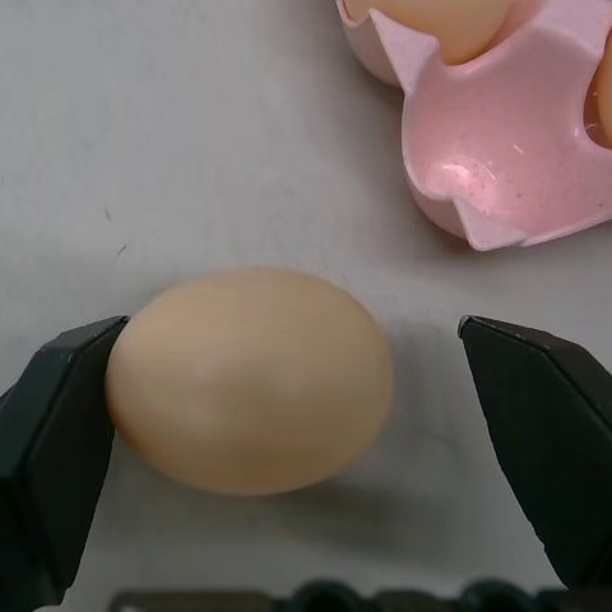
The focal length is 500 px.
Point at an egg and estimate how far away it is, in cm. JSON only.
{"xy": [250, 376], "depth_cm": 7.4}
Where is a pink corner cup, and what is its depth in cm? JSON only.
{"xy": [505, 166], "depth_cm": 12.5}
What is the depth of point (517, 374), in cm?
8.3
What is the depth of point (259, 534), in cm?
8.9
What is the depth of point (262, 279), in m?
0.086
